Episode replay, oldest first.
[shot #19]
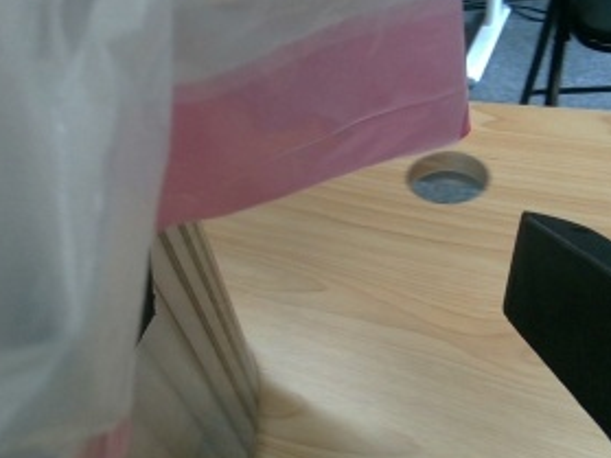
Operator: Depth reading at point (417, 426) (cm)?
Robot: Approximately 20.4 centimetres.
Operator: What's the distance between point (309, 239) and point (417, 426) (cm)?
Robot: Approximately 12.1 centimetres.
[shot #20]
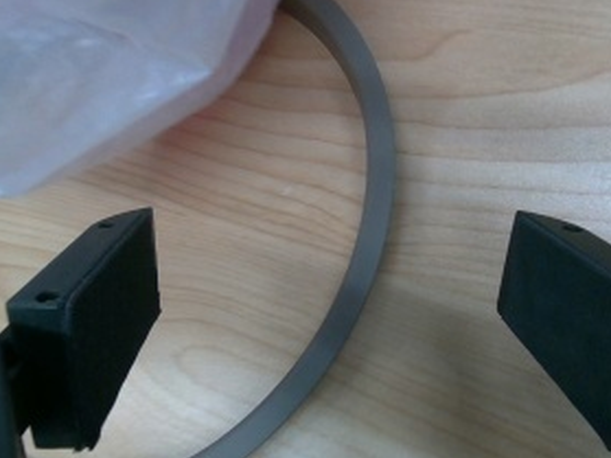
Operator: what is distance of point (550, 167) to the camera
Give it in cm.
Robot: Approximately 13.9 centimetres.
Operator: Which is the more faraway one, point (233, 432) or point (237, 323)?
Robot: Point (237, 323).
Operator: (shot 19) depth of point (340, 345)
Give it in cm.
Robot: Approximately 23.6 centimetres.
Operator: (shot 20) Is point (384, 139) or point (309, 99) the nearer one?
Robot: Point (384, 139).
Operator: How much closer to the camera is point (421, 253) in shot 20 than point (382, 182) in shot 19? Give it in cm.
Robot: 17.0 centimetres.
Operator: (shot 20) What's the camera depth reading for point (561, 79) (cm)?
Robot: Approximately 14.5 centimetres.
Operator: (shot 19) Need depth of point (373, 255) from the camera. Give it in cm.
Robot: Approximately 27.1 centimetres.
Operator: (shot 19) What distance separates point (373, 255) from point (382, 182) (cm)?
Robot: Approximately 6.1 centimetres.
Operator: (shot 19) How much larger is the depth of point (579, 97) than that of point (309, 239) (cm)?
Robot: Approximately 97.6 centimetres.
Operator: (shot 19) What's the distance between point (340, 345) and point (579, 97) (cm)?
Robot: Approximately 130.5 centimetres.
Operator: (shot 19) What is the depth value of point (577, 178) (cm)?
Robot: Approximately 28.3 centimetres.
